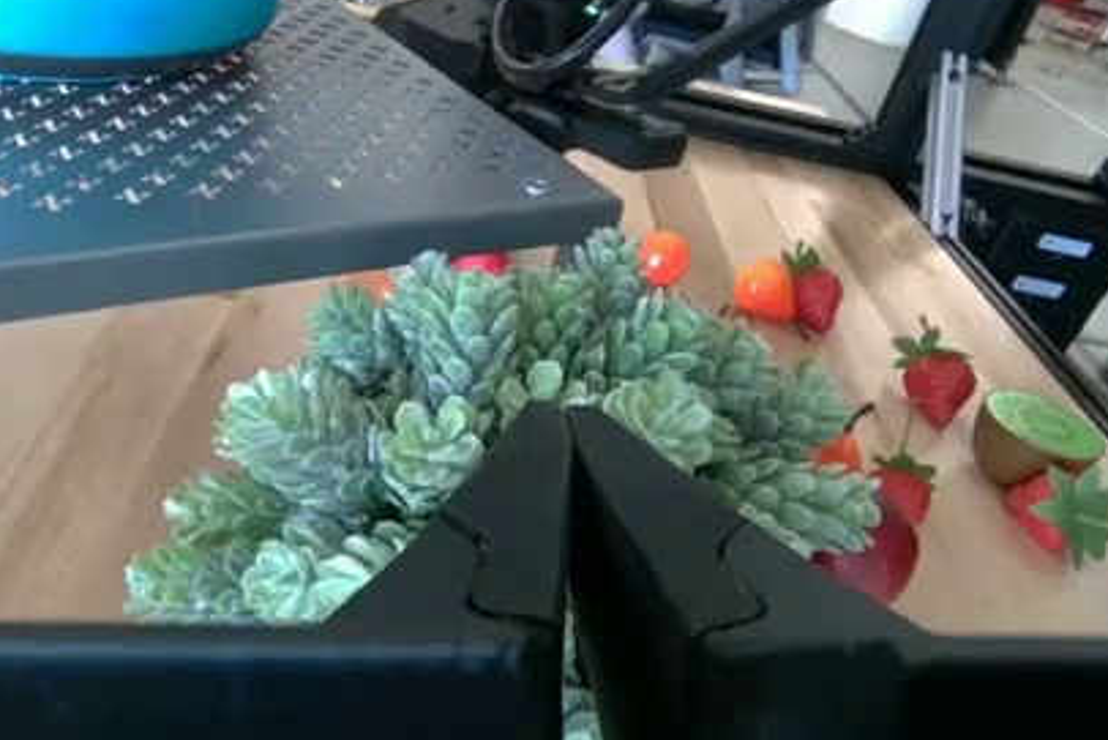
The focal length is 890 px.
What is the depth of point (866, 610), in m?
0.06
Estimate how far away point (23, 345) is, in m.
0.37
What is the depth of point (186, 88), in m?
0.26
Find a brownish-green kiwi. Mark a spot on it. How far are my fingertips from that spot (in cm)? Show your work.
Where the fingertips would meet: pixel (559, 461), depth ≈ 11.0 cm
Brownish-green kiwi: pixel (1032, 435), depth ≈ 41.1 cm
Forward = object depth - fingertip depth = 41.1 - 11.0 = 30.1 cm
Right of the fingertips ≈ 25.0 cm
Down from the fingertips ≈ 4.1 cm
Distance = sqrt(forward^2 + right^2 + down^2) = sqrt(30.1^2 + 25.0^2 + 4.1^2) = 39.3 cm
